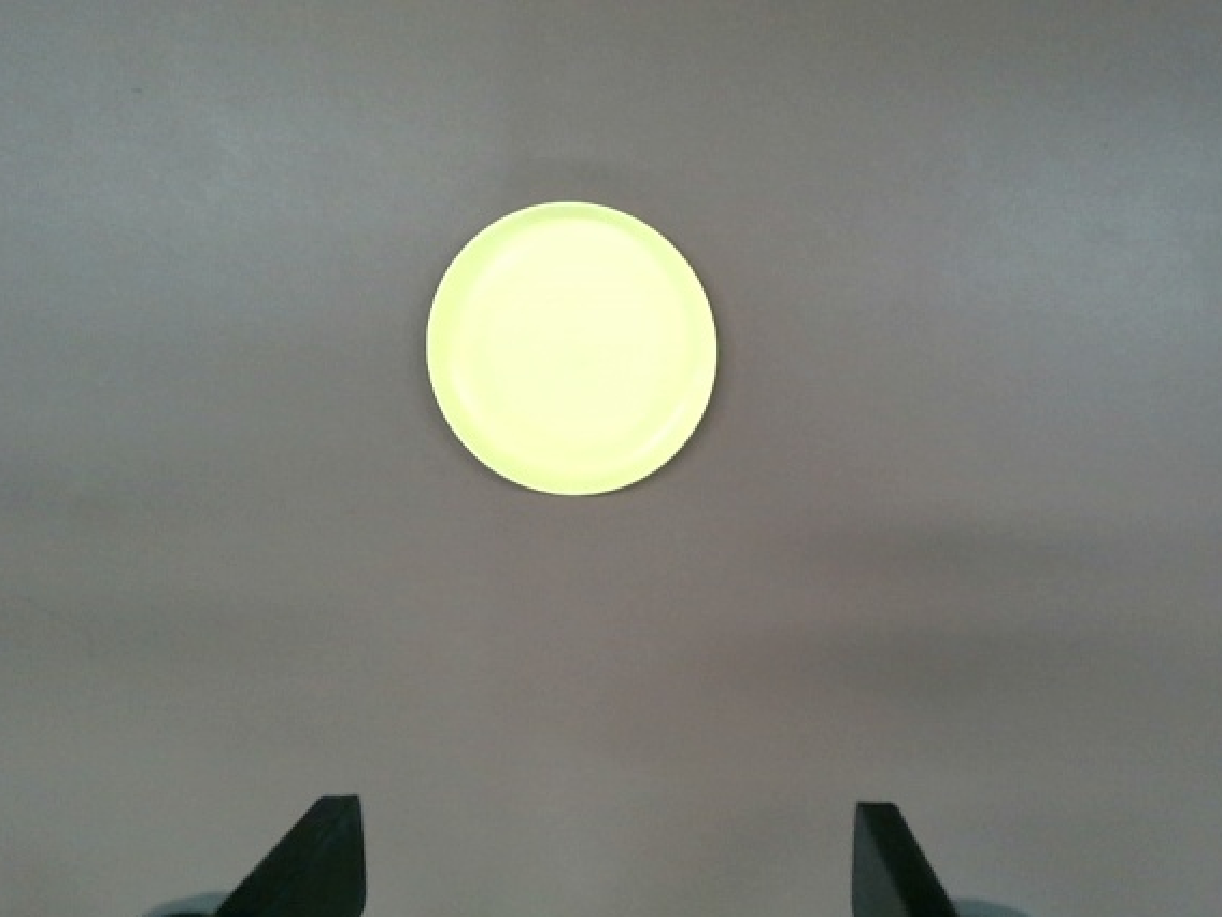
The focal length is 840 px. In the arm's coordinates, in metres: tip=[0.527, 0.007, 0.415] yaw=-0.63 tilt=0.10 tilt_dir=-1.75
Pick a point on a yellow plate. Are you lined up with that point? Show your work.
Yellow plate: pixel (569, 323)
Going straight down, the gripper lands at: (622, 483)
Offset right in the image ≈ -0.032 m
Offset up in the image ≈ 0.105 m
Image right, in the arm's axes = (cos(yaw), sin(yaw)) = (cos(-0.63), sin(-0.63)) = (0.808, -0.589)
Image up, in the arm's axes = (-sin(yaw), cos(yaw)) = (0.589, 0.808)
Move = offset right × image right + offset up × image up = -0.032 × (0.808, -0.589) + 0.105 × (0.589, 0.808) = (0.036, 0.104) m
Goal = tip + move = (0.527, 0.007) + (0.036, 0.104) = (0.563, 0.111) m
Length of the move = √(0.036² + 0.104²) = 0.110 m
Lined up (within 0.02 m)? 0.110 ≥ 0.02, so no
